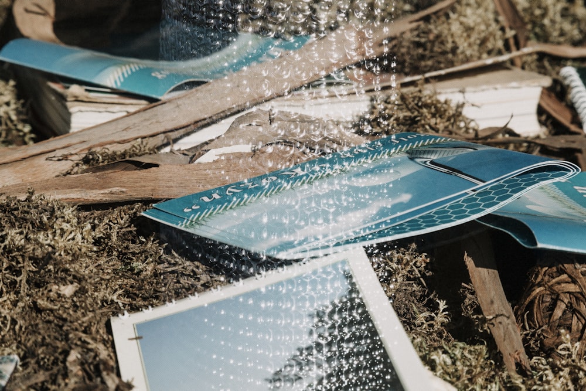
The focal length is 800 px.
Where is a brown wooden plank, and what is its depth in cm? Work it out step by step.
Position in the image: (494, 302)
Endpoints: (471, 236), (520, 371)
Apparent span = √((520 - 471)² + (371 - 236)²) = 144 px
Actual span ≈ 6.2 cm
Depth = focal length · actual span / apparent span = 800 · 6.2 / 144 = 34.4 cm
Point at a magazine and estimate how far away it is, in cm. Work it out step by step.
Position in the image: (363, 194)
Endpoints: (146, 215), (574, 165)
Apparent span = √((574 - 146)² + (215 - 165)²) = 431 px
Actual span ≈ 19.0 cm
Depth = focal length · actual span / apparent span = 800 · 19.0 / 431 = 35.3 cm
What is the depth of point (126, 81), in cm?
46.2
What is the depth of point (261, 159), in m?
0.385
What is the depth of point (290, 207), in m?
0.350
